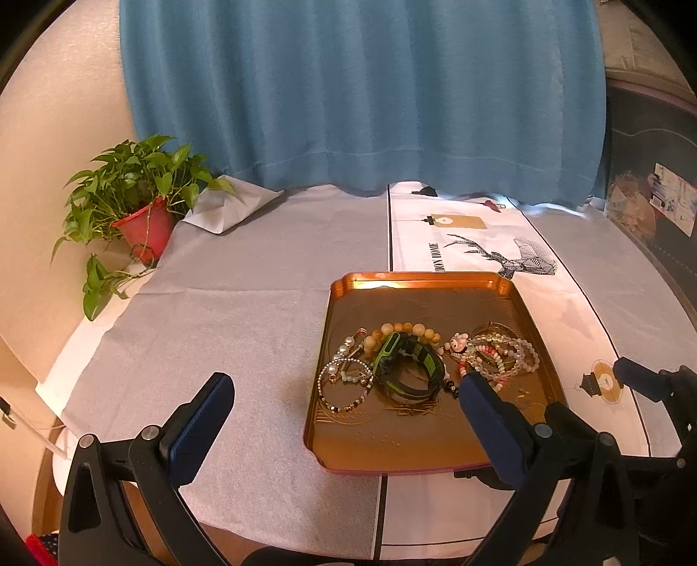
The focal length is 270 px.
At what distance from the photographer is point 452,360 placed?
26.5 cm

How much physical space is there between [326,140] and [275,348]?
0.516m

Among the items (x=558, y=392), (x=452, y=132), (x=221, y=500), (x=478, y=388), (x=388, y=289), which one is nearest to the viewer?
(x=478, y=388)

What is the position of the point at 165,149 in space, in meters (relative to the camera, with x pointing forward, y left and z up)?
(0.511, 0.478, 0.386)

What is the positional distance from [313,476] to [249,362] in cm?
15.3

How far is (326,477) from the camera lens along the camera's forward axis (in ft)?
0.624

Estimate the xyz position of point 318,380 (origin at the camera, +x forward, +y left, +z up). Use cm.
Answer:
(25.8, 2.8, -8.4)

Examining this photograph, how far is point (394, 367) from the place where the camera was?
270 mm

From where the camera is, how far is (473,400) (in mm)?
94

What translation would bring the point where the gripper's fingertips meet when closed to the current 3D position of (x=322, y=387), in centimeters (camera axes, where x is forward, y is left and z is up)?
(13.0, 2.4, -5.8)

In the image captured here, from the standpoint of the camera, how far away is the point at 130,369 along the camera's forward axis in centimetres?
28.9

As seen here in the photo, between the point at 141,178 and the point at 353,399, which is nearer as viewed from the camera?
the point at 353,399

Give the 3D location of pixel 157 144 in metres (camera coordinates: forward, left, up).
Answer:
(0.380, 0.385, 0.309)

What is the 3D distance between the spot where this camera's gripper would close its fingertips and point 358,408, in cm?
13.2

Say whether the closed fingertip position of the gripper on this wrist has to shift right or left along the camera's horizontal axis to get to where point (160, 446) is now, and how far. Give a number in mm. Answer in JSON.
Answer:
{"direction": "left", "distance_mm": 56}

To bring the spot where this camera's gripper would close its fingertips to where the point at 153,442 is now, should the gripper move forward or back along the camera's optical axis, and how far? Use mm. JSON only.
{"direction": "back", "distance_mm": 73}

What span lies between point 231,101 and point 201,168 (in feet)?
0.622

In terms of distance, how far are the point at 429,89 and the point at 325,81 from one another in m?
0.233

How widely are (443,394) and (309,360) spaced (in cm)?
14.7

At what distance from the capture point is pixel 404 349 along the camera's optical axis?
275 millimetres

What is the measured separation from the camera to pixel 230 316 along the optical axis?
356mm

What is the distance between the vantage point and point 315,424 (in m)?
0.230

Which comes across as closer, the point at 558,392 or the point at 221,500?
the point at 221,500

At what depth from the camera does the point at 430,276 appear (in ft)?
1.180

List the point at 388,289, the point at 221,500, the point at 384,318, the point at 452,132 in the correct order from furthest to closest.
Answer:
the point at 452,132 → the point at 388,289 → the point at 384,318 → the point at 221,500

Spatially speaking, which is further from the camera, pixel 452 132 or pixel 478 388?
pixel 452 132

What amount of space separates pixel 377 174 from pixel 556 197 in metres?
0.505
